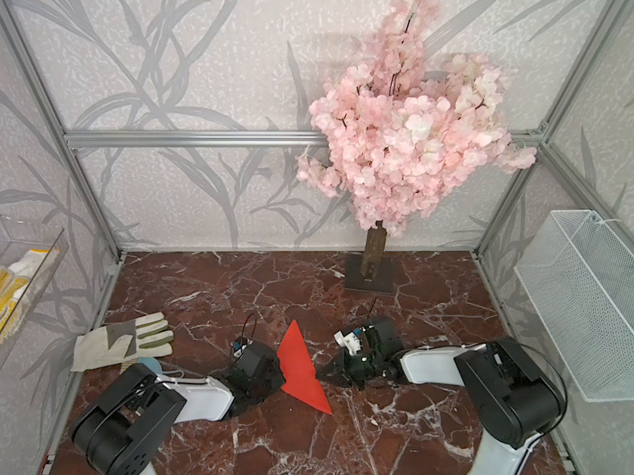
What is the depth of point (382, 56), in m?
0.797
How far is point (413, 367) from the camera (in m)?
0.698
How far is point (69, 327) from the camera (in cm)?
102.4
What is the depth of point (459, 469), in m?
0.821
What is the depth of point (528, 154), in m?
0.756
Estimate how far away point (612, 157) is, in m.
0.791
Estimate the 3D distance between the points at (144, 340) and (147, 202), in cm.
41.1
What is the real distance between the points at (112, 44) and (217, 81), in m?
0.225
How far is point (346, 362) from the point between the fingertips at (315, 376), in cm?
10.3
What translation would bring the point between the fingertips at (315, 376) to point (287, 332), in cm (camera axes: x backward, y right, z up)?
-10.4, -6.8, 9.2
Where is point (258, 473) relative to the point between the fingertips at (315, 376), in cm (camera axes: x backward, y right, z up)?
11.1, -13.2, -17.9
